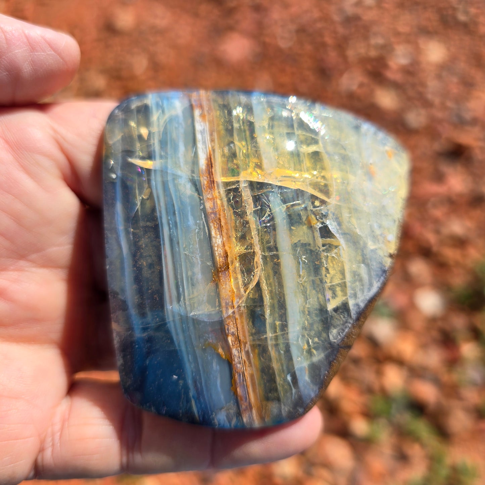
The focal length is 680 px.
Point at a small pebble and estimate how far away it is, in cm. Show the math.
Position in the image: (429, 302)
Edges: (416, 290), (443, 314)
Apparent span = sqrt((443 - 416)**2 + (314 - 290)**2) = 36 px
Actual span ~ 2.5 cm
Depth = focal length * actual span / apparent span = 680 * 2.5 / 36 = 47.2 cm
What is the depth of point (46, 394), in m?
0.327
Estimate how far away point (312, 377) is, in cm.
30.8
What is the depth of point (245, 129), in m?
0.314
